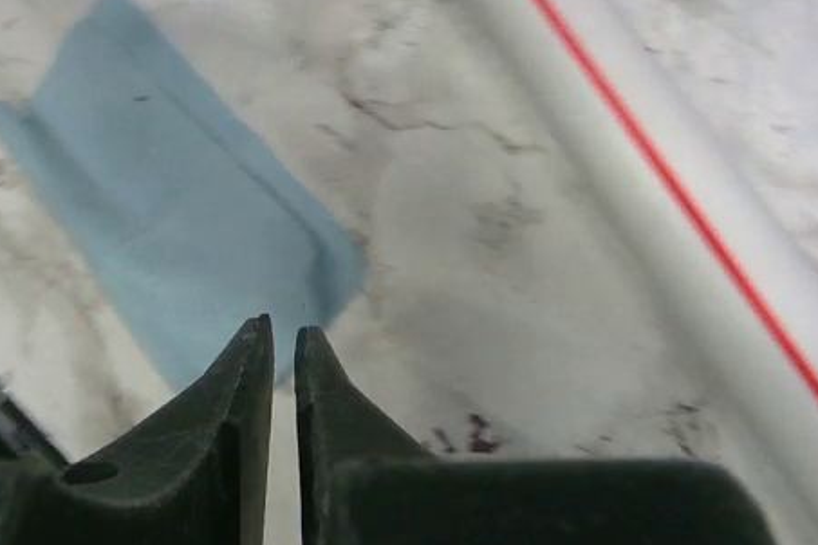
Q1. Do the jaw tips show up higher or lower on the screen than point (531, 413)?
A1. higher

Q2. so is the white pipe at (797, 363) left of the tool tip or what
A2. nope

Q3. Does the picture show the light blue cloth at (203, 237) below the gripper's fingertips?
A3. nope

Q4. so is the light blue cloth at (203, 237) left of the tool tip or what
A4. yep

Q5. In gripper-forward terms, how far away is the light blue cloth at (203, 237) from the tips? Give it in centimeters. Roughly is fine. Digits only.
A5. 6

